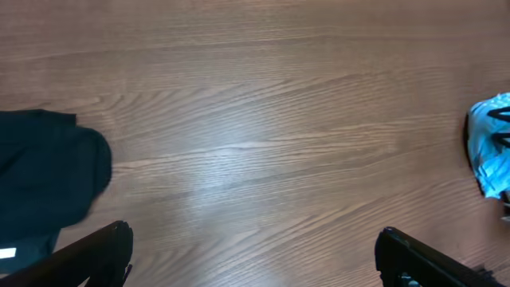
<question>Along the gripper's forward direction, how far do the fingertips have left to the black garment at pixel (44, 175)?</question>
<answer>approximately 23.0 centimeters</answer>
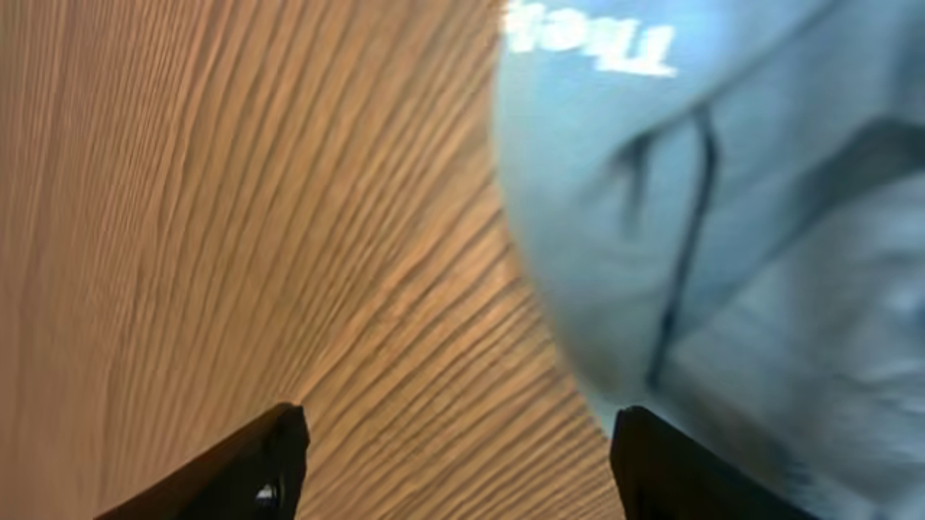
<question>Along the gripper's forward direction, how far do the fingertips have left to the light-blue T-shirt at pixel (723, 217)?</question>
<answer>approximately 4.7 centimeters</answer>
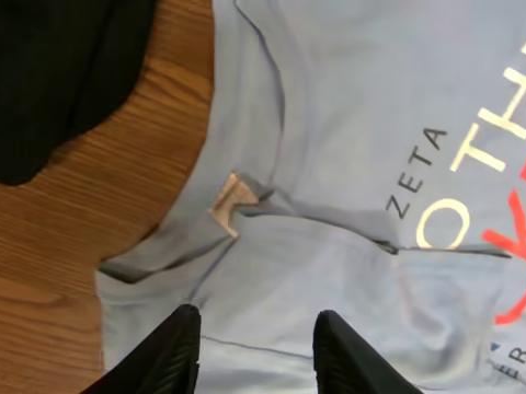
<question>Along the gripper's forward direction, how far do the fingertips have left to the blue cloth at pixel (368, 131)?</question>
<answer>approximately 13.8 centimeters</answer>
